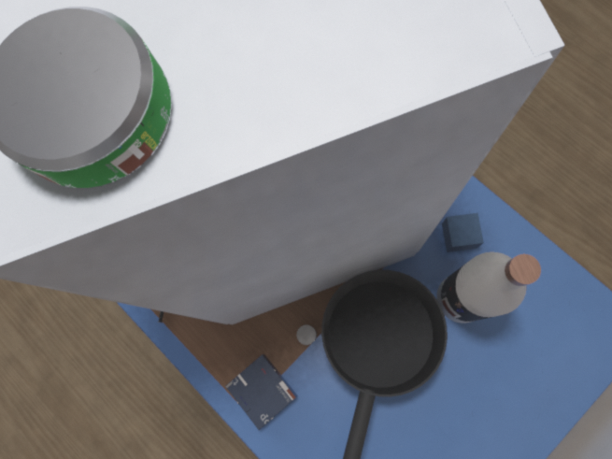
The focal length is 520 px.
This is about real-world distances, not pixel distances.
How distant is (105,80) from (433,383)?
26.76 inches

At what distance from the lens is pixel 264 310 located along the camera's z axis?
0.81 meters

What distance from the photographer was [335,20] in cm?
27.9

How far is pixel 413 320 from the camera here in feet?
2.63

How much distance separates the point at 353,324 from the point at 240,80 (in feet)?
1.93

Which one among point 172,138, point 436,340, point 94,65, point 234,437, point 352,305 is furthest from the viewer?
point 234,437

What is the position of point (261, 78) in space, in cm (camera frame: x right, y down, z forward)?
(-2.4, -7.9, 27.5)

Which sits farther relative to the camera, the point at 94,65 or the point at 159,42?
the point at 159,42

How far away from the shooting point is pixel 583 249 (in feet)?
4.86

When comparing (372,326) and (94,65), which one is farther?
(372,326)

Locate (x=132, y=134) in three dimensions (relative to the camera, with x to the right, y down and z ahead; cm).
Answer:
(-8.0, -4.4, 24.1)

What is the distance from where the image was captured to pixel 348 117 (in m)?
0.27

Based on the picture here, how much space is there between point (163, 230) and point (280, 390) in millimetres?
530

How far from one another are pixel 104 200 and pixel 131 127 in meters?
0.05

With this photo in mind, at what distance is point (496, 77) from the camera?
265mm

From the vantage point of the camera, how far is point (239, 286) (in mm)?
546

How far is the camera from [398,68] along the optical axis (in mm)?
270
